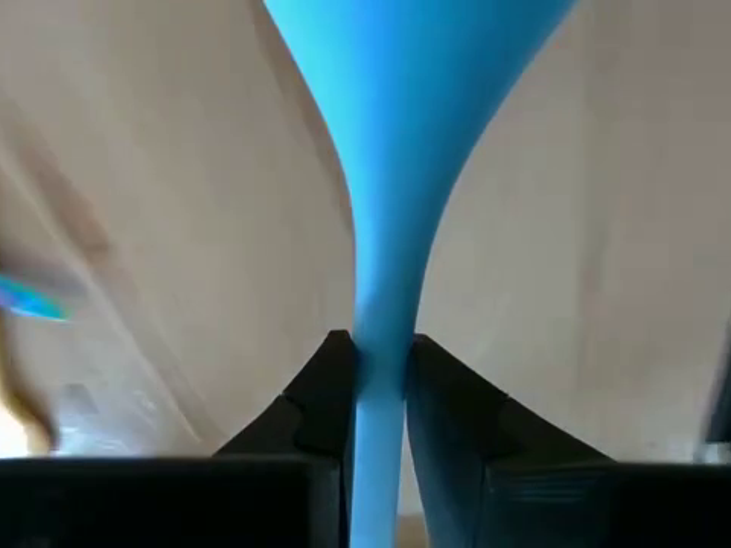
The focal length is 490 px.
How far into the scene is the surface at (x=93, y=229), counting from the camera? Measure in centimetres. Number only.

16.8

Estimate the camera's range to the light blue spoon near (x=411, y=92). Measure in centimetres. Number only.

6.5

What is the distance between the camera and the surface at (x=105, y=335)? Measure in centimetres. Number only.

20.0

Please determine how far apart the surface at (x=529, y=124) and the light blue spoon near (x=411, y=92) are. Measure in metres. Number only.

0.085

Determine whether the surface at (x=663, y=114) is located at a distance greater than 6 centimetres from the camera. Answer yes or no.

Yes.

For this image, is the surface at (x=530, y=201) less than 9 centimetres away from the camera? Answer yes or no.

No.

